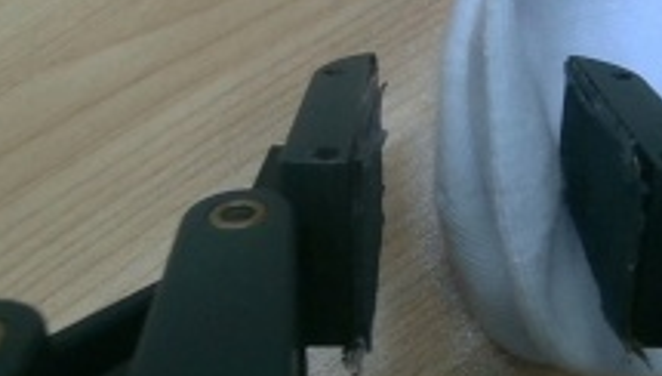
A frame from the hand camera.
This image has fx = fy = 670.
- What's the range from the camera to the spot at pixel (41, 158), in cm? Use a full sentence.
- The depth of the spot at pixel (41, 158) is 13.8 cm.
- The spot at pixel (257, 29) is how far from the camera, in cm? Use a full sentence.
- The camera is separated from the spot at pixel (257, 29) by 13.4 cm.
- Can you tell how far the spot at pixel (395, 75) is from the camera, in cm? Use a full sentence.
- Looking through the camera, the spot at pixel (395, 75) is about 12.4 cm away.
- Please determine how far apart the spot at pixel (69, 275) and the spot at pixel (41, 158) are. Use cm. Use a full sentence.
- The real-world distance between the spot at pixel (69, 275) and the spot at pixel (41, 158) is approximately 2.4 cm.
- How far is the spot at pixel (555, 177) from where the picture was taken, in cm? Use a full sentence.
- Seen from the camera, the spot at pixel (555, 177) lies at a depth of 9.7 cm.
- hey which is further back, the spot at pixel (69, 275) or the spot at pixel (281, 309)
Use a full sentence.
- Of the spot at pixel (69, 275) and the spot at pixel (281, 309), the more distant from the viewpoint is the spot at pixel (69, 275).
